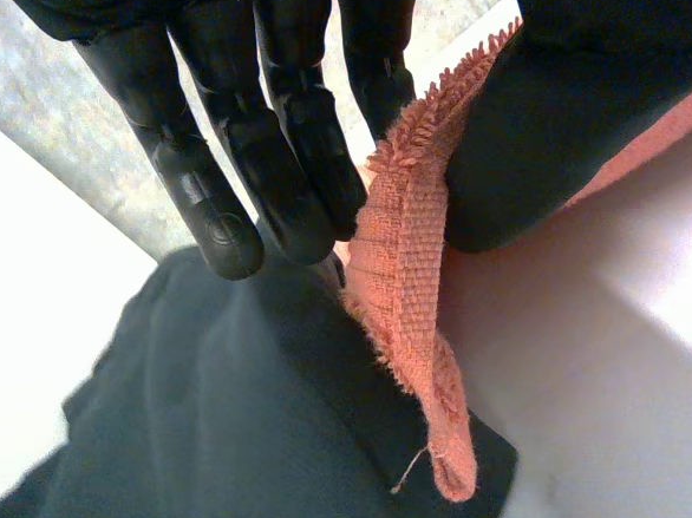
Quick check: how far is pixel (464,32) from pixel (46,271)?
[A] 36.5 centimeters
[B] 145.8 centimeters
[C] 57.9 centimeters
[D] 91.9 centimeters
C
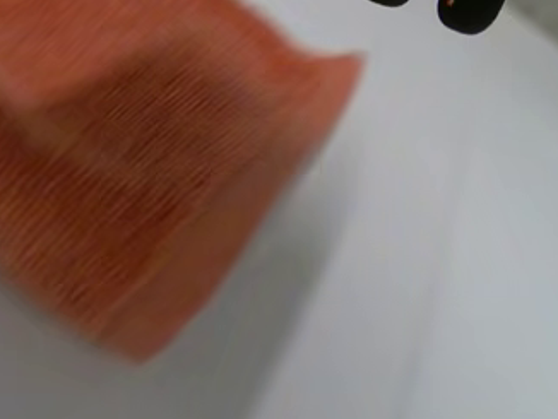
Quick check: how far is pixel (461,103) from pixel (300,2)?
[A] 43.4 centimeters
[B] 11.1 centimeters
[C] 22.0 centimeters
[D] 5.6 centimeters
B
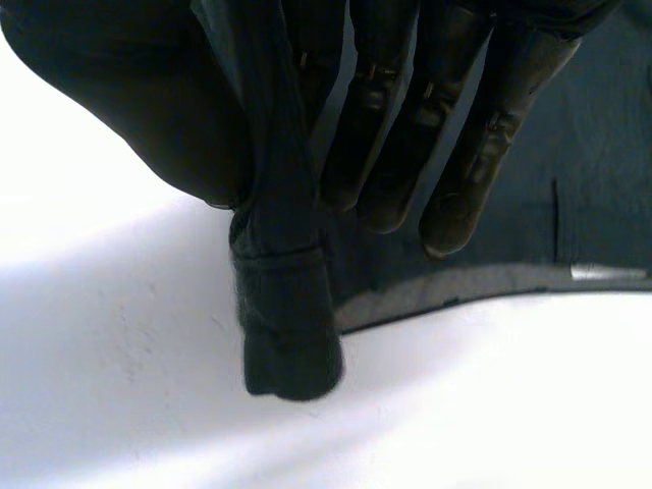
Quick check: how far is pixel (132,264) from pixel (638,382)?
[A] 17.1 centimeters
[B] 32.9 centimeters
B
